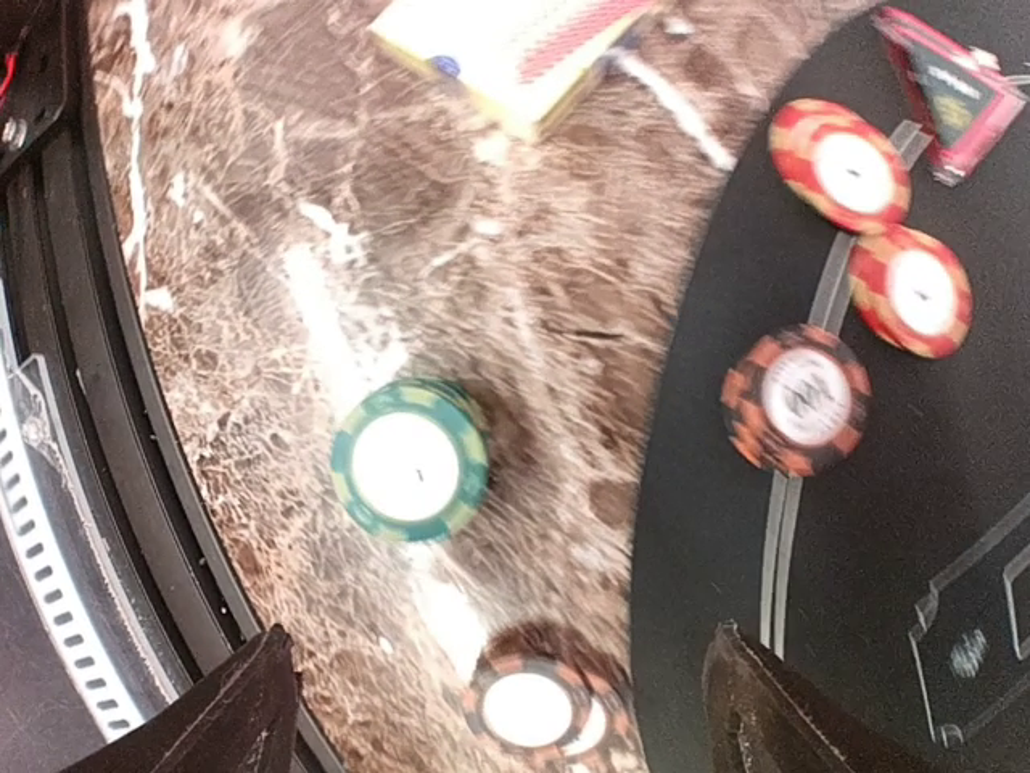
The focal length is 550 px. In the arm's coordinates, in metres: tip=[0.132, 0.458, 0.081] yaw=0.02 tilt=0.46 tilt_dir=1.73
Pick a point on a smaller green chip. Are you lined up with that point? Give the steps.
Smaller green chip: pixel (409, 462)
Going straight down, the gripper lands at: (518, 561)
Offset right in the picture ≈ -0.024 m
Offset up in the picture ≈ 0.034 m
Picture right, in the arm's axes = (cos(yaw), sin(yaw)) = (cos(0.02), sin(0.02)) = (1.000, 0.020)
Picture up, in the arm's axes = (-sin(yaw), cos(yaw)) = (-0.020, 1.000)
Move = offset right × picture right + offset up × picture up = -0.024 × (1.000, 0.020) + 0.034 × (-0.020, 1.000) = (-0.025, 0.034) m
Target = tip + move = (0.132, 0.458) + (-0.025, 0.034) = (0.107, 0.492) m
Length of the move = √((-0.025)² + 0.034²) = 0.042 m
Lined up (within 0.02 m)? 0.042 ≥ 0.02, so no
